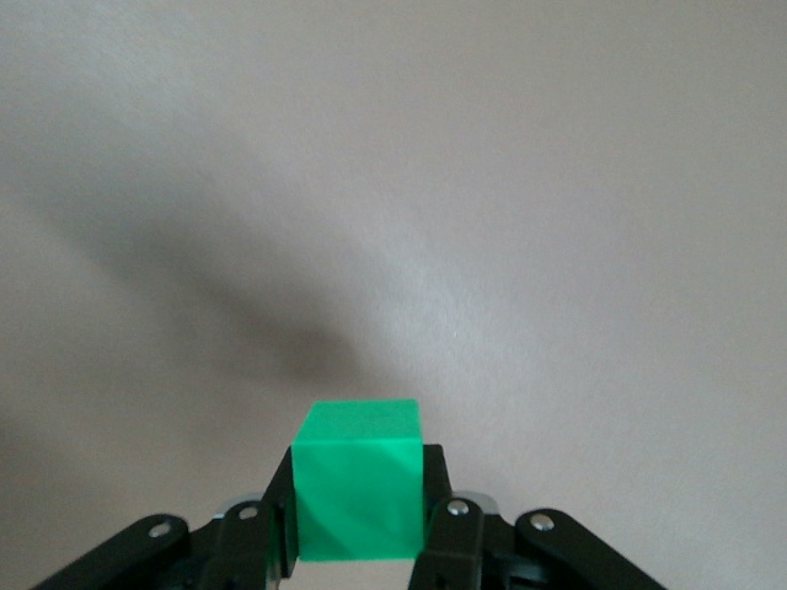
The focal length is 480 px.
[request] How long is the green cube in reality?
[reply] 0.050 metres
[request] Exceeds 0.06 metres in width: the green cube?
[reply] No
